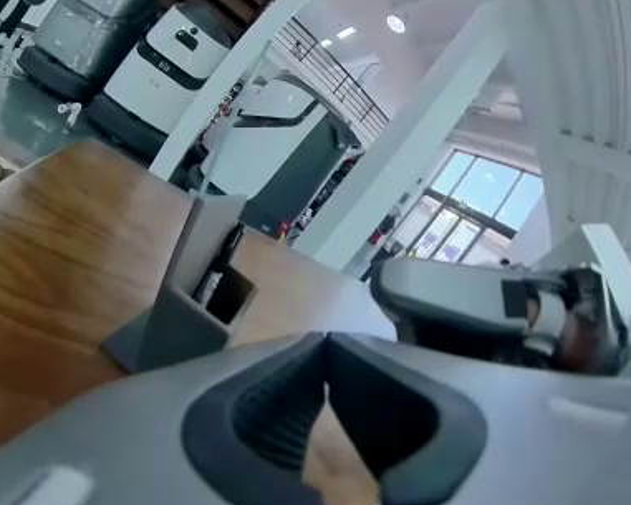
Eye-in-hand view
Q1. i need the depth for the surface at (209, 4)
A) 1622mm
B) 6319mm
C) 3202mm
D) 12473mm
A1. A)

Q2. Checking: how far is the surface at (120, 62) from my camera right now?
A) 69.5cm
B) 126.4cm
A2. B)

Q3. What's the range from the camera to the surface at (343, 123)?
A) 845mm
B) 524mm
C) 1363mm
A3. C)

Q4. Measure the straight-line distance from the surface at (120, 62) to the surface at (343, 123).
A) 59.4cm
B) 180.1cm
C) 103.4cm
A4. B)

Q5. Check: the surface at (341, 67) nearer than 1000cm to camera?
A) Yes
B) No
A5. A)

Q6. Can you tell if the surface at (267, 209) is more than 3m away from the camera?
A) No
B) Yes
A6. A)

